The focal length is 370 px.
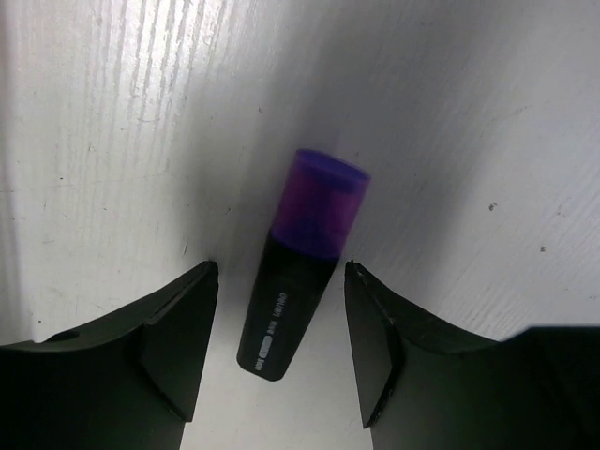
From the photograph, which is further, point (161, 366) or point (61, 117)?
point (61, 117)

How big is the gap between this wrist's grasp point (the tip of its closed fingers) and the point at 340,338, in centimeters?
5.2

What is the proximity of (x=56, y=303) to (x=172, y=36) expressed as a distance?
121mm

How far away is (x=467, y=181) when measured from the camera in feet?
0.441

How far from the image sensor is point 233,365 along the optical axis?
18.1cm

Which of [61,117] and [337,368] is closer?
[61,117]

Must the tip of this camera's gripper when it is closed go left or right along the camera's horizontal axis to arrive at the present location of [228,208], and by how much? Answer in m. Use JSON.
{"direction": "left", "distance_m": 0.018}

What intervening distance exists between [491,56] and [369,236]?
0.237 feet

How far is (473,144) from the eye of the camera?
127 mm

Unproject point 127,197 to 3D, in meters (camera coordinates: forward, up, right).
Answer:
(0.131, 0.011, -0.059)

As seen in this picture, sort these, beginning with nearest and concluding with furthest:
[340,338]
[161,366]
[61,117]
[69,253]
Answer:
[161,366]
[61,117]
[69,253]
[340,338]

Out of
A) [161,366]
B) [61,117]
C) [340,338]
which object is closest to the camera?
[161,366]

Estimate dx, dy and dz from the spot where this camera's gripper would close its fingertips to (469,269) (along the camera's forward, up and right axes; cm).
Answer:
(0.7, -0.1, 8.1)

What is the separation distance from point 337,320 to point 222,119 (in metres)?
0.101

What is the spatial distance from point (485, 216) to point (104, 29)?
14.4 centimetres

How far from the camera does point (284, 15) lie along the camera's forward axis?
0.342ft

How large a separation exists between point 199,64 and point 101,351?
0.279 ft

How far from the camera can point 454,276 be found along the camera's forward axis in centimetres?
15.8

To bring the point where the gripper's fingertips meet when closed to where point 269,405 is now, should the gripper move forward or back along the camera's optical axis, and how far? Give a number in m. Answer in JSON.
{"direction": "forward", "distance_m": 0.050}

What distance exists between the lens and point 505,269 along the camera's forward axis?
0.516ft

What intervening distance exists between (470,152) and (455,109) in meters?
0.017

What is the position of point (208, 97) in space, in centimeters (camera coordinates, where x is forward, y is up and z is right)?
(11.5, 4.1, -2.6)

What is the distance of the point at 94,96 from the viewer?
0.371 ft

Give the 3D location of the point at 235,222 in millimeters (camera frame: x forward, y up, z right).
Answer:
(139, 2, -21)

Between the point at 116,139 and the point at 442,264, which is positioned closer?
the point at 116,139

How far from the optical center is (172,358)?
9.6cm

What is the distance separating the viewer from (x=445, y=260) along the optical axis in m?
0.153
